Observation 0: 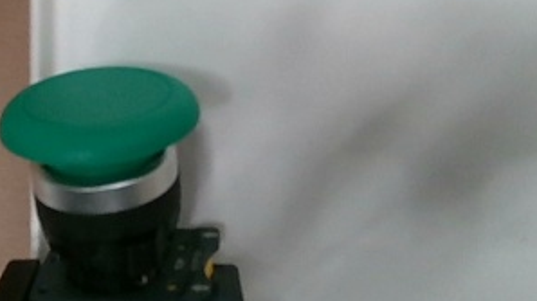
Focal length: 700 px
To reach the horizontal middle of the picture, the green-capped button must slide right.
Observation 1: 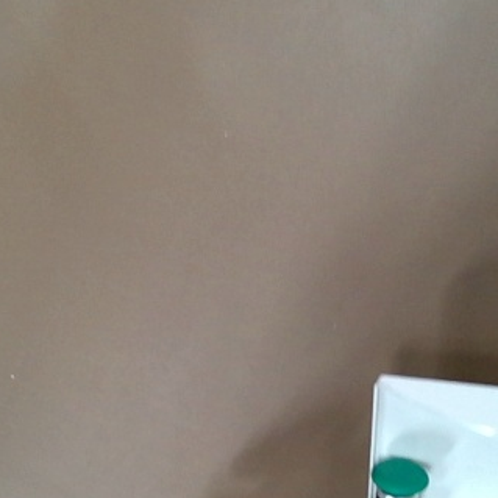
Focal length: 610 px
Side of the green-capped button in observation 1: right.
